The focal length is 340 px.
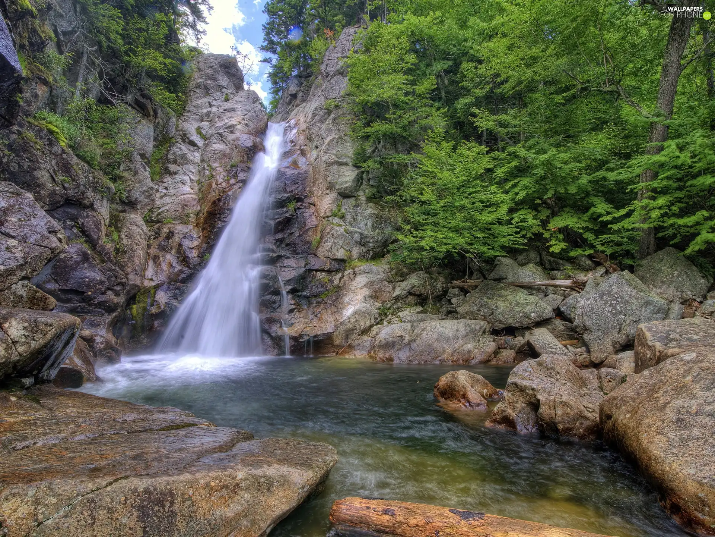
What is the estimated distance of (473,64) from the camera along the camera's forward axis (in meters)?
16.9

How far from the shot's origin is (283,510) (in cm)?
324

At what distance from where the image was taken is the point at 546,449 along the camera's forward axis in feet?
16.9

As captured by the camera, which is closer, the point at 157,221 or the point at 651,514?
the point at 651,514

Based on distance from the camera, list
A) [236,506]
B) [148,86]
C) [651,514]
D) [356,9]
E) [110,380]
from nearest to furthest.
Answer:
1. [236,506]
2. [651,514]
3. [110,380]
4. [148,86]
5. [356,9]

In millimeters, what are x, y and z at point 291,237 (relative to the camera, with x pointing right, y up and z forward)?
(-3302, 1526, 16672)

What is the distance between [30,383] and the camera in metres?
5.54

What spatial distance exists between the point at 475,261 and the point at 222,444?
12089mm

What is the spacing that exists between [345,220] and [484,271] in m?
7.06

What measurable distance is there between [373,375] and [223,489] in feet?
23.9

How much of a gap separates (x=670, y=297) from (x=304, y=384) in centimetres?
1122

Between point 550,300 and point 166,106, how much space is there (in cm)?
2367

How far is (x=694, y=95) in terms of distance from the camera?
11828 mm

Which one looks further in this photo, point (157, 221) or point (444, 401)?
point (157, 221)

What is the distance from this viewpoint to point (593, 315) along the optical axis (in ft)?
33.2

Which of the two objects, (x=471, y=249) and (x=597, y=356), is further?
(x=471, y=249)

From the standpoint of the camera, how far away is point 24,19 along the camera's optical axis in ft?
34.4

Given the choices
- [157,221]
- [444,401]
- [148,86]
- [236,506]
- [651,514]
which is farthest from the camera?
[148,86]

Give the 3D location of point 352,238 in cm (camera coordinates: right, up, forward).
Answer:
(-26, 147, 1622)

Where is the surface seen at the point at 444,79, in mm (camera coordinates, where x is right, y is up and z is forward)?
(5226, 11358, 20172)

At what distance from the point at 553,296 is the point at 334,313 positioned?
8.20 meters

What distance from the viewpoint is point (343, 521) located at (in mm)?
3217

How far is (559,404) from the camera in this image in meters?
5.58
